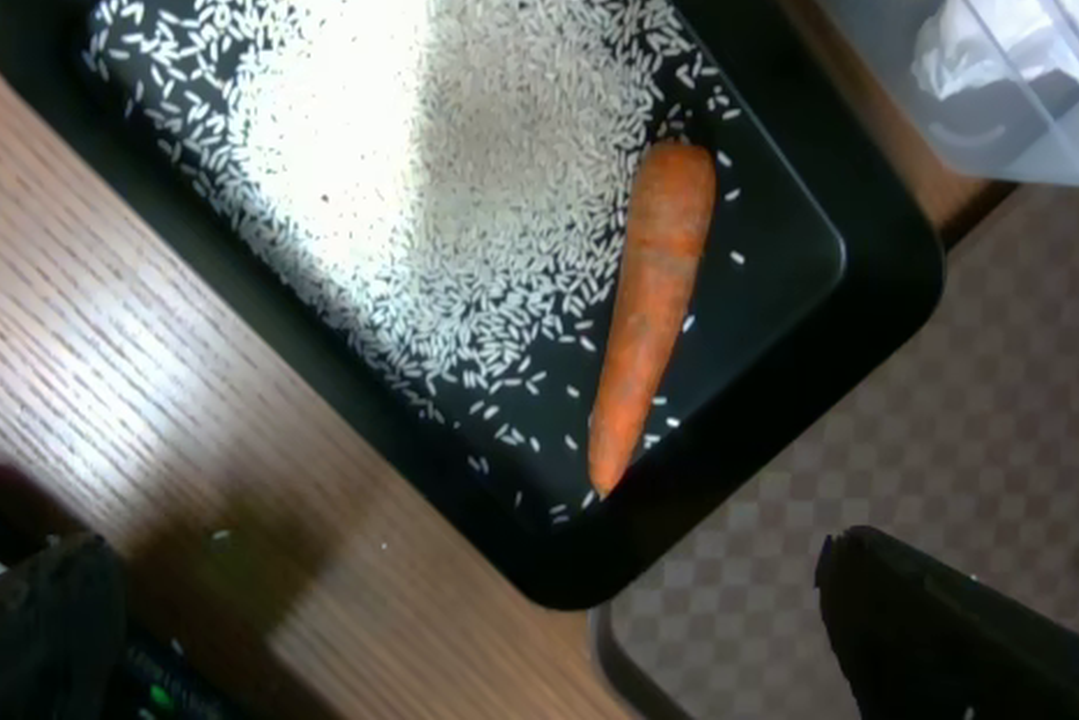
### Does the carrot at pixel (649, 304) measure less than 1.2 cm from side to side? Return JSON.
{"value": false}

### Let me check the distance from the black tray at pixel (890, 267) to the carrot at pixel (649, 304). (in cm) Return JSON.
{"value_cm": 9}

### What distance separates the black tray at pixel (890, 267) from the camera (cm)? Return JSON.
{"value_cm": 27}

